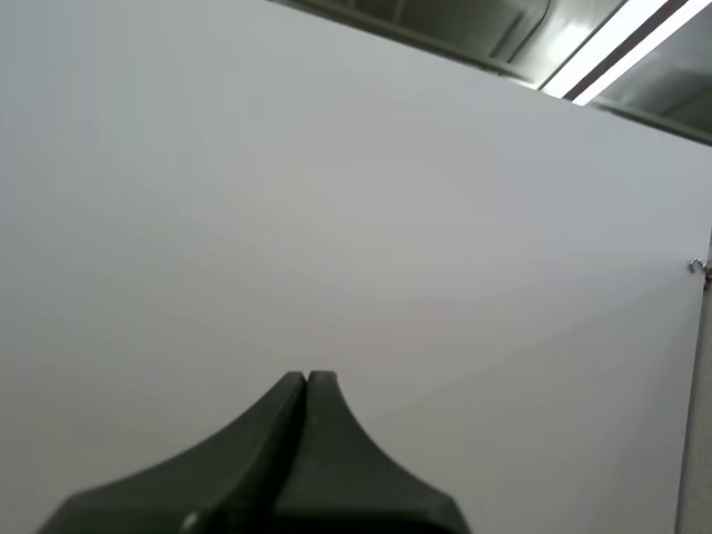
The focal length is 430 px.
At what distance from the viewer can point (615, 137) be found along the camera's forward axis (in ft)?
1.685

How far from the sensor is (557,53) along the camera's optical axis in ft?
6.260

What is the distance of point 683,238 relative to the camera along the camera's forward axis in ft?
1.680

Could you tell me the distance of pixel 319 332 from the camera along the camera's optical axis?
1.442 feet

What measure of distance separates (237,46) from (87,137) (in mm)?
180

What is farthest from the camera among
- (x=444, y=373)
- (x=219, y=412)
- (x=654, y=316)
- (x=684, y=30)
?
(x=684, y=30)

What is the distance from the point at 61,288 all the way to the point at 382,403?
1.098ft

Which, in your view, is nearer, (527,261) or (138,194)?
(138,194)

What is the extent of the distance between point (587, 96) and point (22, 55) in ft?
6.699

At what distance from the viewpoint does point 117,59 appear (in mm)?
439

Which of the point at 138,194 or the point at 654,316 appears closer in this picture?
the point at 138,194

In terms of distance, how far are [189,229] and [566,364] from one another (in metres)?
0.426

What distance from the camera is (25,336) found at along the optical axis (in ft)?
1.333

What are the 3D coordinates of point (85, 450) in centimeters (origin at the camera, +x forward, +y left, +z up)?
(40.0, 25.7, -16.8)

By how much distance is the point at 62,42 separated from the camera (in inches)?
17.04

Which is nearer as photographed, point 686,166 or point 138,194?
point 138,194

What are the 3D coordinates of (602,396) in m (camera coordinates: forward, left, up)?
(0.471, -0.269, -0.138)

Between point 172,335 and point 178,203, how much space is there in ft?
0.436

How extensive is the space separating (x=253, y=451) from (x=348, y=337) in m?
0.375

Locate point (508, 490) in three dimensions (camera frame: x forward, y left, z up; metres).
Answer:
(0.442, -0.155, -0.226)

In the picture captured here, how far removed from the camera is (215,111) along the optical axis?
445 millimetres

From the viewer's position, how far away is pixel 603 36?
1.582 m

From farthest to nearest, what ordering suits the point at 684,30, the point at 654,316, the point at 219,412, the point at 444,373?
1. the point at 684,30
2. the point at 654,316
3. the point at 444,373
4. the point at 219,412
